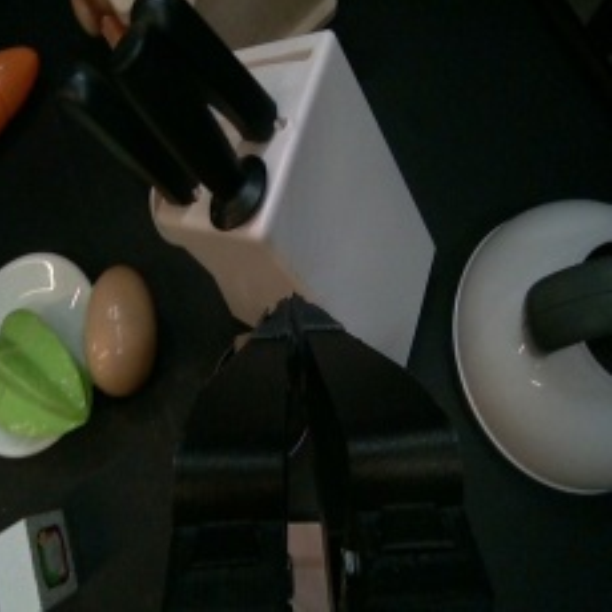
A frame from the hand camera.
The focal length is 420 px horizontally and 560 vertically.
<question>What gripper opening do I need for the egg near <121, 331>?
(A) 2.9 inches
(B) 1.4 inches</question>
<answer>(B) 1.4 inches</answer>
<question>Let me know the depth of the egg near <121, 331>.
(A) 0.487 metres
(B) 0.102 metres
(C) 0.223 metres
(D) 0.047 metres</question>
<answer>(C) 0.223 metres</answer>
